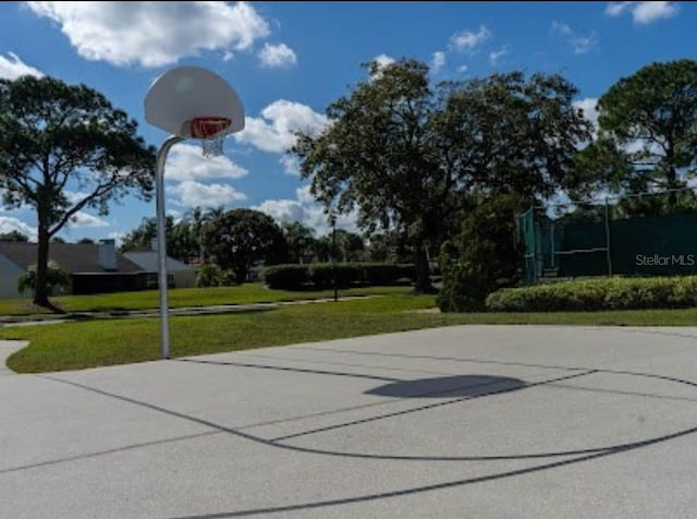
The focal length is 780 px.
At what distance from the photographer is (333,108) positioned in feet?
134

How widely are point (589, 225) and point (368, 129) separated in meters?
18.1

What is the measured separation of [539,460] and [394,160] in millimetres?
34838

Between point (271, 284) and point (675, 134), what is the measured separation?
32079 mm

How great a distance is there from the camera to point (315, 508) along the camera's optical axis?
4.68 metres

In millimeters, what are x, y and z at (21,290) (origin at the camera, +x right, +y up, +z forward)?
(-20309, -1926, 48656)

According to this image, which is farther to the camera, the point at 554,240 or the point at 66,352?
the point at 554,240

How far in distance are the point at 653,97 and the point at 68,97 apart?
103 feet

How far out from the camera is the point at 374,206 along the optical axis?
41625mm

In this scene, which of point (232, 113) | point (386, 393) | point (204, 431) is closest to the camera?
point (204, 431)

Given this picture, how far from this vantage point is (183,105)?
42.3 feet

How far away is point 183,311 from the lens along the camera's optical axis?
4025 centimetres

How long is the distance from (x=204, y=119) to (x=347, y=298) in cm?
3280

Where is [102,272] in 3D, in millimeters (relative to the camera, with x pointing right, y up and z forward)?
(-23022, -1174, 73500)

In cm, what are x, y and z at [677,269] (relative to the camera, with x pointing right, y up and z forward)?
(930, -29, 2212)

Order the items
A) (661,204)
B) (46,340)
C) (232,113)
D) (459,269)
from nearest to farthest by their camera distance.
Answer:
1. (232,113)
2. (46,340)
3. (459,269)
4. (661,204)

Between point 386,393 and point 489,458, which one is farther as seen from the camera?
point 386,393

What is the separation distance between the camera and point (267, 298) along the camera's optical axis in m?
51.7

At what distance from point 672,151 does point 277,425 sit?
131 ft

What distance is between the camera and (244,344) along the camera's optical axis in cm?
1541

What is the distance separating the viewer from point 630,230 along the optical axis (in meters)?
23.2

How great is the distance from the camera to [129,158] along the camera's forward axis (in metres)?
43.3

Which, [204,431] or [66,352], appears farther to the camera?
[66,352]
